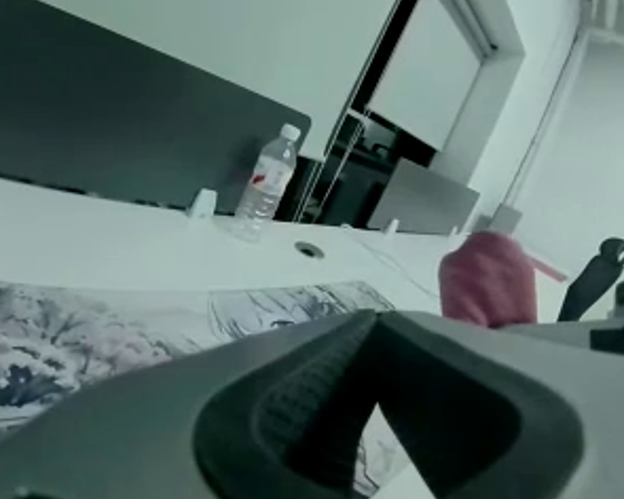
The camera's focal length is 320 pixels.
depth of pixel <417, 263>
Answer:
Looks like 0.91 meters.
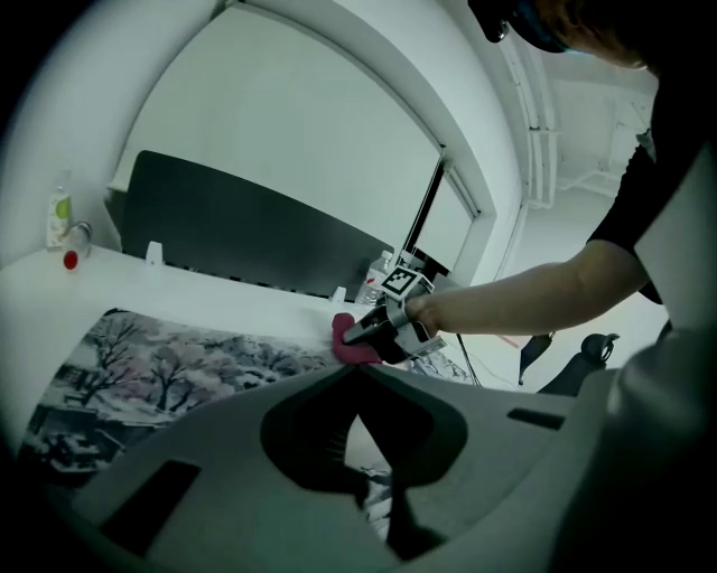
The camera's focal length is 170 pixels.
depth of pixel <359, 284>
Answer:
Looks like 0.60 meters.
